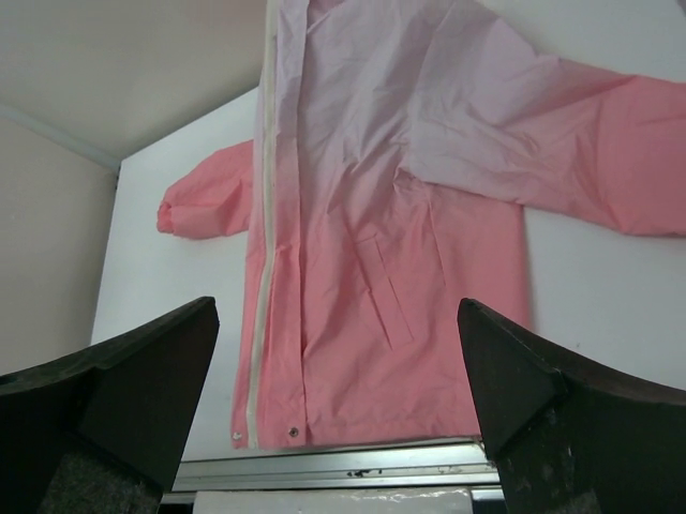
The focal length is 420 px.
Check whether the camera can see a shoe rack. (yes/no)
No
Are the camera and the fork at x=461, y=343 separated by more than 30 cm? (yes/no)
I can't answer that: there isn't a fork in the photo.
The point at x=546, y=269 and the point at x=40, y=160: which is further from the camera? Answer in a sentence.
Of the point at x=546, y=269 and the point at x=40, y=160, the more distant from the viewpoint is the point at x=40, y=160.
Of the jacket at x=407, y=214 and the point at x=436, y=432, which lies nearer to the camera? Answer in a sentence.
Depth-wise, of the jacket at x=407, y=214 and the point at x=436, y=432, the nearer is the point at x=436, y=432.
